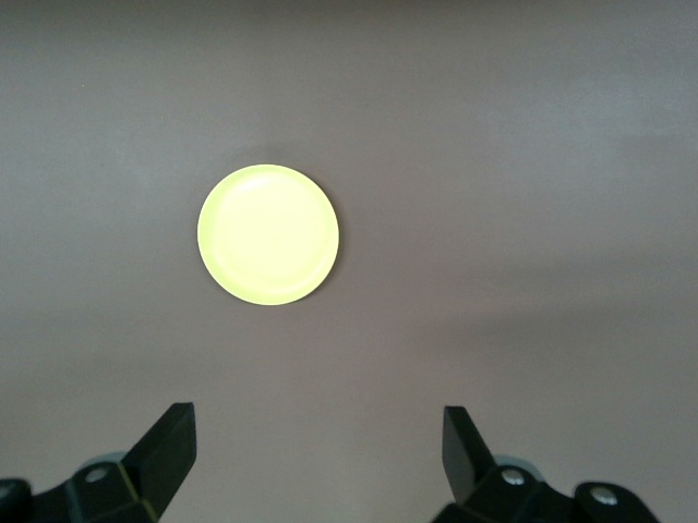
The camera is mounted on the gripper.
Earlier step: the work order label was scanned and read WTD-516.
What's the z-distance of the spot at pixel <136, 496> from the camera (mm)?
106 mm
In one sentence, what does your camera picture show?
It shows a single yellow-green plate on a bare grey surface, with the two black fingers of a gripper at the bottom edge.
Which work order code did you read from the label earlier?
WTD-516
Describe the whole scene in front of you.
A round, pale yellow-green plate lies on a plain grey surface, a little left of centre. Two black gripper fingers with visible screws reach in from the bottom left and bottom right corners. Nothing else is on the surface.
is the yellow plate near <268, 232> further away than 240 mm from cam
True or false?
true
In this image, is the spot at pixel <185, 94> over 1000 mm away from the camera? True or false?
false
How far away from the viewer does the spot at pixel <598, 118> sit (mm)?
545 mm
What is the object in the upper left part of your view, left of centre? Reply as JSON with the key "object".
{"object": "plate"}
